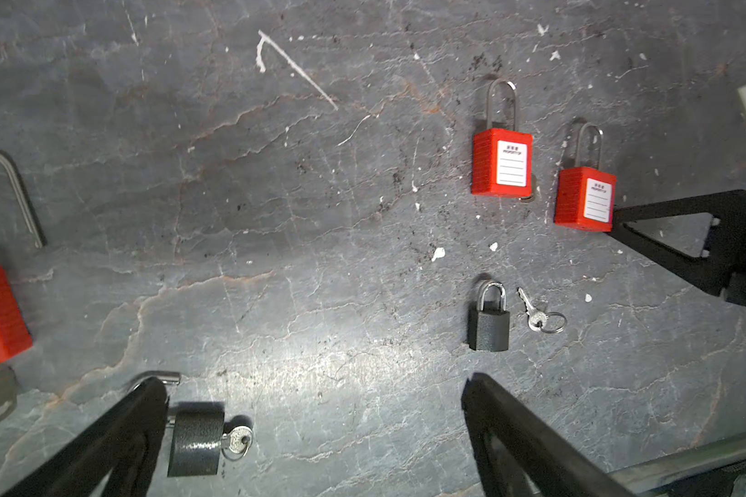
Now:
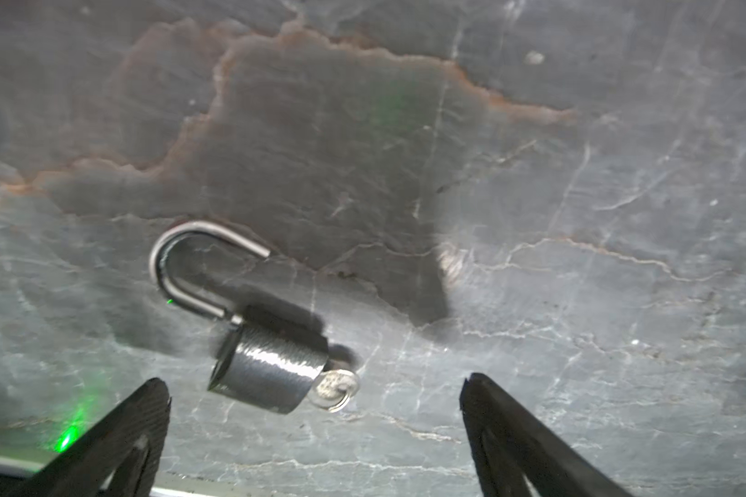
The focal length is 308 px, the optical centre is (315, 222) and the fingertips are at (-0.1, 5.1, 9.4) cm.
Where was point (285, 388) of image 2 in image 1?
[208, 458]
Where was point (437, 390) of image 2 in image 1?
[303, 419]
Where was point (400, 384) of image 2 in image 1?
[280, 425]
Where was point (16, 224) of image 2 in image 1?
[51, 424]
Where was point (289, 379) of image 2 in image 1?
[208, 451]
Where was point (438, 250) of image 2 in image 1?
[256, 341]
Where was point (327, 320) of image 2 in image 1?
[222, 403]
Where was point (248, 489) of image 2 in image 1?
out of view
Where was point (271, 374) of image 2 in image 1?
[197, 451]
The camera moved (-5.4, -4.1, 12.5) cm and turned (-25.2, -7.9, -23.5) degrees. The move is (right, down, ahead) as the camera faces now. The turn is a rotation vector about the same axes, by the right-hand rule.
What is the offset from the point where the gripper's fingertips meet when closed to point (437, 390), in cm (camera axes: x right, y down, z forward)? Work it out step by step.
Match in image 1: (303, 419)
Lens distortion: small
Corrected for the turn = (303, 419) rotated by (25.2, 7.9, 23.5) degrees = (303, 255)
Shift in y = 255 − 390 = -135 px
Pixels from centre = 255 − 222 = 33 px
Depth = (focal length × move down − pixels from centre × move ahead) ÷ shift = (308 × (-4.1) − 33 × 12.5) ÷ (-135) = (-1262.8 − 412.5) ÷ (-135) = -1675.3 ÷ (-135) = 12.4 cm
Right of the camera ≈ 4.9 cm
Down from the camera ≈ 6.4 cm
Offset = (right, down, depth) − fingertips = (4.9, 6.4, 12.4) − (-0.1, 5.1, 9.4) = (5.0, 1.3, 3.0) cm
If I closed now, would that point be between the fingertips? no
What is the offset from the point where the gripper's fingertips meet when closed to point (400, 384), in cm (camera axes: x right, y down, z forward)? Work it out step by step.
Match in image 1: (280, 425)
Lens distortion: small
Corrected for the turn = (280, 425) rotated by (25.2, 7.9, 23.5) degrees = (284, 251)
Shift in y = 251 − 384 = -133 px
Pixels from centre = 251 − 222 = 29 px
Depth = (focal length × move down − pixels from centre × move ahead) ÷ shift = (308 × (-4.1) − 29 × 12.5) ÷ (-133) = (-1262.8 − 362.5) ÷ (-133) = -1625.3 ÷ (-133) = 12.2 cm
Right of the camera ≈ 3.3 cm
Down from the camera ≈ 6.0 cm
Offset = (right, down, depth) − fingertips = (3.3, 6.0, 12.2) − (-0.1, 5.1, 9.4) = (3.4, 0.9, 2.8) cm
If I closed now, would that point be between the fingertips? no
